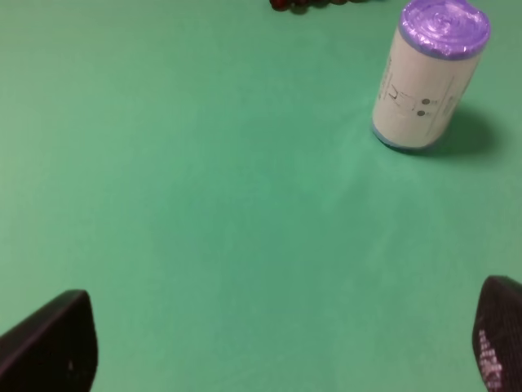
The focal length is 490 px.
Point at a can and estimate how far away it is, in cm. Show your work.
Pixel: (419, 82)
Endpoints: (388, 59), (467, 86)
Apparent size = √((467 − 388)² + (86 − 59)²) = 83 px
Real size ≈ 6.0 cm
Distance = focal length × real size ÷ apparent size = 490 × 6.0 ÷ 83 = 35.4 cm
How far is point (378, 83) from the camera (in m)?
0.477
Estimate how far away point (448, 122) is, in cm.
40.6
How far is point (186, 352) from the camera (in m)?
0.324
